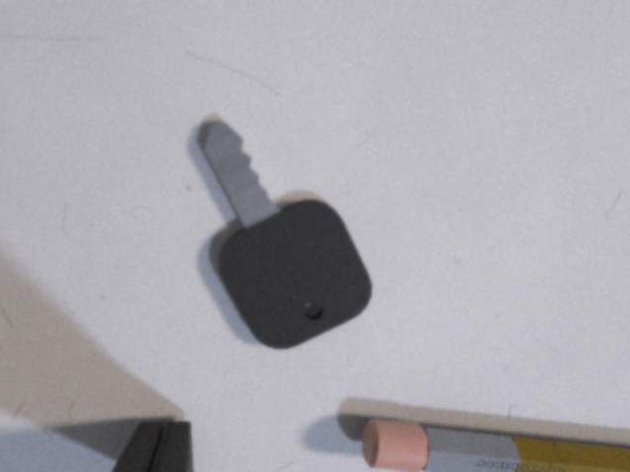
What is the distance between the camera and the point at (x=390, y=5), in millimeters? Reply in plain English. Maybe 97 mm.
Is the point at (x=74, y=231) less than 230 mm out from the lens? Yes
So how far away from us is the key at pixel (x=284, y=256) in this picture, in millimeters? Reply in plain English. I'd say 102 mm.
Tell me the distance between the point at (x=260, y=467) and the pencil at pixel (x=501, y=452). Give it in millimeters. Reply in plain English. approx 52 mm
Measure the point at (x=582, y=303) to the key at pixel (x=284, y=256), straight line. Give it in millimeters. Reply in plain English. Roughly 66 mm.
